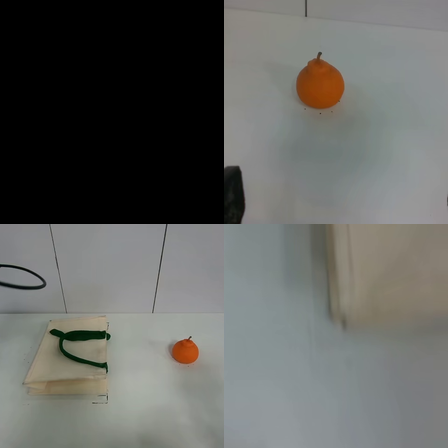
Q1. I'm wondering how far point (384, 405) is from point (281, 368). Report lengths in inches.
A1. 3.3

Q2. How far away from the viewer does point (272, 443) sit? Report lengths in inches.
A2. 14.1

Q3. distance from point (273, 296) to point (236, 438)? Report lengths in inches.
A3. 4.4

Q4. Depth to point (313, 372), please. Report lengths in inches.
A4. 14.0

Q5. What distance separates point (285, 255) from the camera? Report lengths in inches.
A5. 13.5

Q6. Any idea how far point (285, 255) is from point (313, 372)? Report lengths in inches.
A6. 3.6

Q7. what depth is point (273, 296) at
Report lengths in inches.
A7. 13.6

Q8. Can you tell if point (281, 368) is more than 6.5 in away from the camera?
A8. yep

